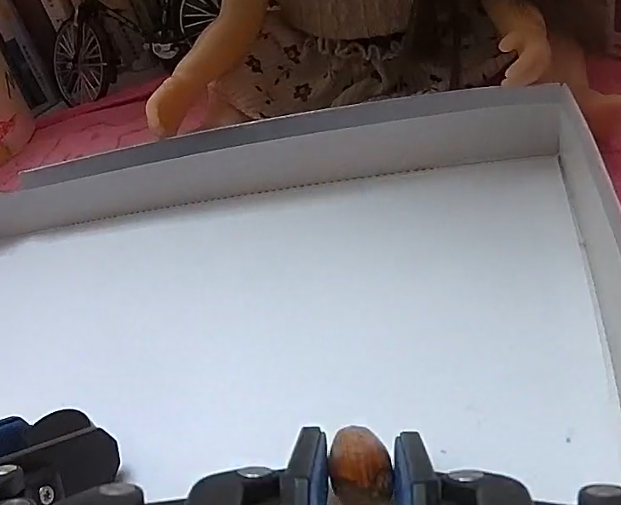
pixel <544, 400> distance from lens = 17.2 cm
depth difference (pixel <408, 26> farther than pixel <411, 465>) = 16.2 cm
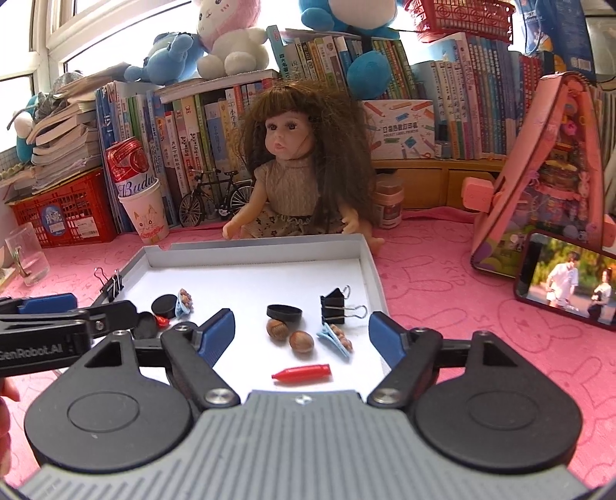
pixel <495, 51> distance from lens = 34.0 cm
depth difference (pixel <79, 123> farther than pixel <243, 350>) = 13.3 cm
